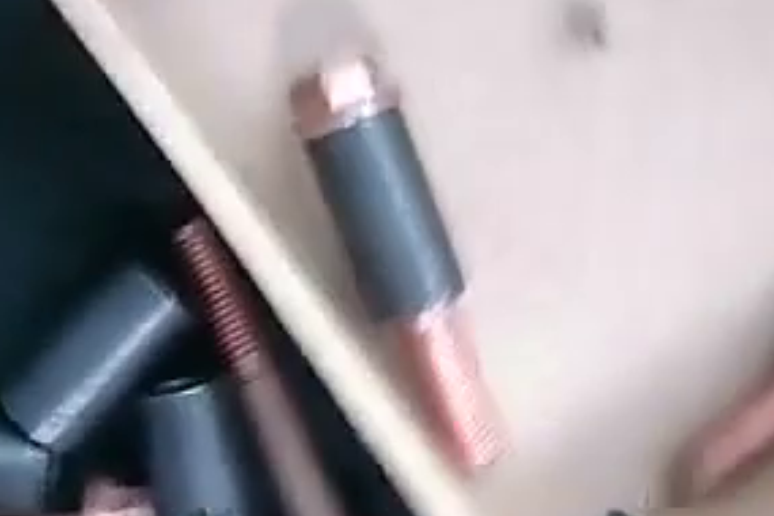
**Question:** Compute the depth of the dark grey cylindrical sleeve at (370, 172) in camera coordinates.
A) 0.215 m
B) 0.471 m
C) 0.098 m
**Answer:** A)

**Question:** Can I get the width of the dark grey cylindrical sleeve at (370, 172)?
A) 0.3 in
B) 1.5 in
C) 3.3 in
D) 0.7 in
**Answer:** D)

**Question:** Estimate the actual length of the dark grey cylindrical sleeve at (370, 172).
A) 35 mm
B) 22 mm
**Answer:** A)

